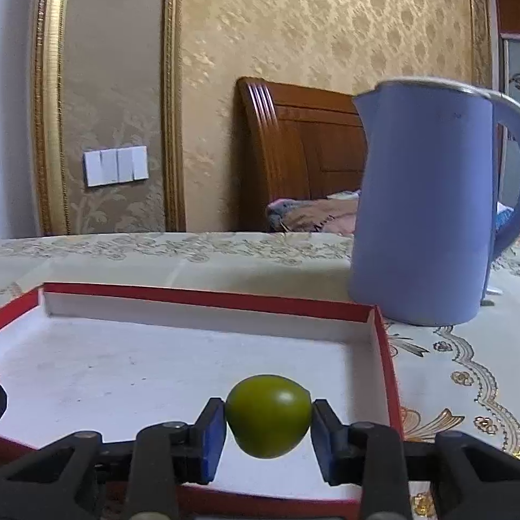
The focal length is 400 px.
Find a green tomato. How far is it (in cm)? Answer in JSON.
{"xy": [268, 411], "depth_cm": 13.0}
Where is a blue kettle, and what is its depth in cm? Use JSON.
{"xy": [428, 240], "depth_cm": 34.0}
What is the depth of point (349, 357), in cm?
30.2
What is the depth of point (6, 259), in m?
0.54
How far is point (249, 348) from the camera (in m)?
0.31
